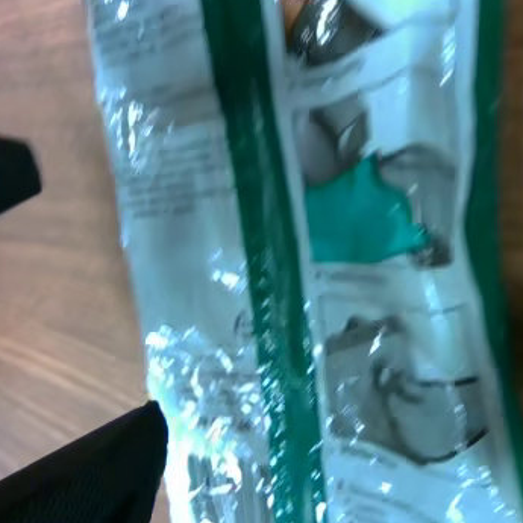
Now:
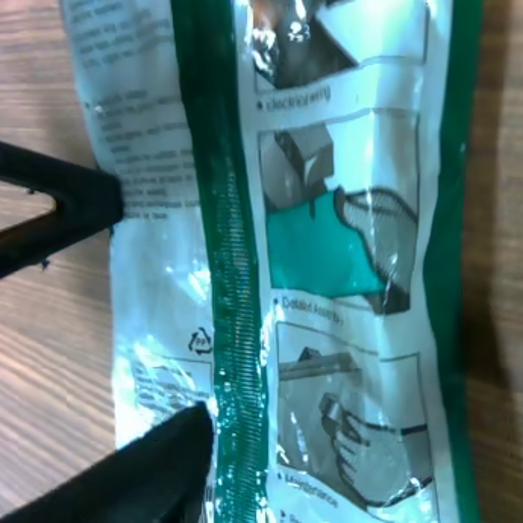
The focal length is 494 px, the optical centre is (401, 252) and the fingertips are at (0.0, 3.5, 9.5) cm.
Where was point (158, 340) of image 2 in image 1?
[200, 330]
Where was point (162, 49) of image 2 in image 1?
[192, 41]
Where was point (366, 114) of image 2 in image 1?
[398, 76]
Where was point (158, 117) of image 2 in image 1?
[185, 109]
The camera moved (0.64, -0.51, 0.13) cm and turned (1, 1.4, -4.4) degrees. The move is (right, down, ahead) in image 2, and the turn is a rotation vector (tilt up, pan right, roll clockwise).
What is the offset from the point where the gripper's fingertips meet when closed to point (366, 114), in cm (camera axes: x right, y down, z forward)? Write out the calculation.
In image 1: (398, 76)
Lens distortion: small
With the camera's turn undone = (398, 76) rotated by (-1, -1.4, 4.4) degrees = (399, 85)
Shift in x = 399 - 366 = 33 px
Pixels from centre = 399 - 401 = -2 px
Depth = (focal length * move right - pixels from centre * move ahead) / shift = (494 * 0.64 - (-2) * 0.13) / 33 = (316.16 - (-0.26)) / 33 = 316.42 / 33 = 9.6 cm
Right of the camera = (x - centre x) * depth / focal length = (366 - 401) * 9.6 / 494 = -0.7 cm
Down from the camera = (y - centre y) * depth / focal length = (114 - 252) * 9.6 / 494 = -2.7 cm
Offset = (right, down, depth) - fingertips = (-0.7, -2.7, 9.6) - (0.0, 3.5, 9.5) = (-0.7, -6.2, 0.1) cm
Between the fingers? no
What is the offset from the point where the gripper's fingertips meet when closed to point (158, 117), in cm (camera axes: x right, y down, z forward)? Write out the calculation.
In image 1: (185, 109)
Lens distortion: small
With the camera's turn undone = (185, 109) rotated by (-1, -1.4, 4.4) degrees = (183, 100)
Shift in x = 183 - 158 = 25 px
Pixels from centre = 183 - 401 = -218 px
Depth = (focal length * move right - pixels from centre * move ahead) / shift = (494 * 0.64 - (-218) * 0.13) / 25 = (316.16 - (-28.34)) / 25 = 344.5 / 25 = 13.8 cm
Right of the camera = (x - centre x) * depth / focal length = (158 - 401) * 13.8 / 494 = -6.8 cm
Down from the camera = (y - centre y) * depth / focal length = (117 - 252) * 13.8 / 494 = -3.8 cm
Offset = (right, down, depth) - fingertips = (-6.8, -3.8, 13.8) - (0.0, 3.5, 9.5) = (-6.8, -7.3, 4.3) cm
Between the fingers? no
